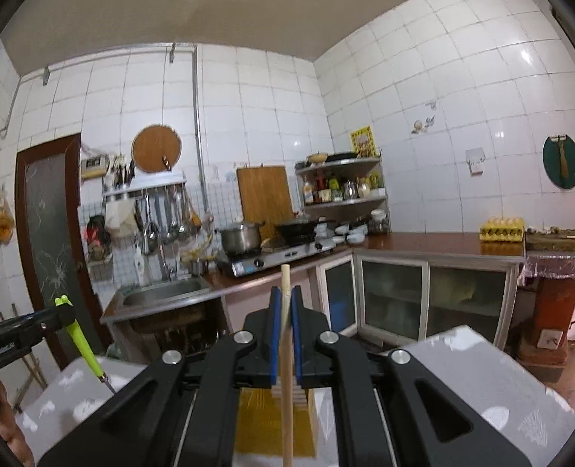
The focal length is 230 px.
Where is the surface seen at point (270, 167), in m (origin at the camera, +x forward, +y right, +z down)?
(1.837, -0.140, -0.540)

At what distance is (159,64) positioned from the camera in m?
1.30

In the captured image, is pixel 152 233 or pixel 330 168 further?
pixel 330 168

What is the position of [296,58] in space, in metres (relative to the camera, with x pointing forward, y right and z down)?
(2.032, 0.111, -1.922)

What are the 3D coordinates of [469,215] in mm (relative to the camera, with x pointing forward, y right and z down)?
(1259, 1275, -124)

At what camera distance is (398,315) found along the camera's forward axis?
4.312ft

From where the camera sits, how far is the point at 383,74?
1.53 metres

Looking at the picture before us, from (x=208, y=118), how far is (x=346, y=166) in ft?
3.92

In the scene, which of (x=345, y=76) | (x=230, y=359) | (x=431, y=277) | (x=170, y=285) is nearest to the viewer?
(x=230, y=359)

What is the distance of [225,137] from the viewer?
165.1 cm

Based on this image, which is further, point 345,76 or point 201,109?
point 345,76

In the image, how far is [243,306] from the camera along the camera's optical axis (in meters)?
1.16

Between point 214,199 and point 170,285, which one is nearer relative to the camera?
point 170,285

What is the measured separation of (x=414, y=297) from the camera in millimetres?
1194

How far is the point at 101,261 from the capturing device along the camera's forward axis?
3.426 feet

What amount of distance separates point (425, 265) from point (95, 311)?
2.11m

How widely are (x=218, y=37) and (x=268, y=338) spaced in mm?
2347

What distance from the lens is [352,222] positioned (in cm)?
207.7

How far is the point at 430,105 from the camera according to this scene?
129.9 cm

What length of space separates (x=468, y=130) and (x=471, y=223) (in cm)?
64.8

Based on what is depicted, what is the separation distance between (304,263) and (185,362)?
1.29 meters

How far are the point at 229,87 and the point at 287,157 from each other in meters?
0.81

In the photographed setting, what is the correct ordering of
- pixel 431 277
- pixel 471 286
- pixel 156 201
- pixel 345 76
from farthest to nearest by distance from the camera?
1. pixel 345 76
2. pixel 156 201
3. pixel 431 277
4. pixel 471 286
